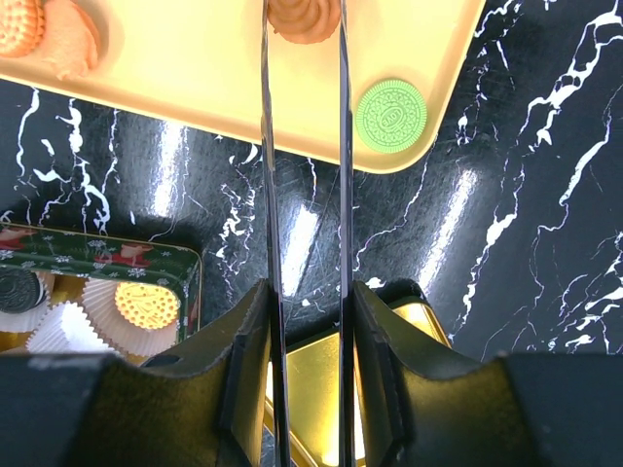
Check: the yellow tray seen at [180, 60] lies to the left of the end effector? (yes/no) yes
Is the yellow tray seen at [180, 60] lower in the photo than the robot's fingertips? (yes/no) No.
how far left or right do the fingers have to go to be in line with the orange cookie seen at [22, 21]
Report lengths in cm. Compared with the fingertips, the orange cookie seen at [22, 21] sits off to the side by 15.5 cm to the left.
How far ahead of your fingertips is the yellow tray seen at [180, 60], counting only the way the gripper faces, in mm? To be level with the yellow tray seen at [180, 60], the gripper must still advance 149 mm.
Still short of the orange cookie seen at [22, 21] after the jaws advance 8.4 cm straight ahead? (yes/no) yes
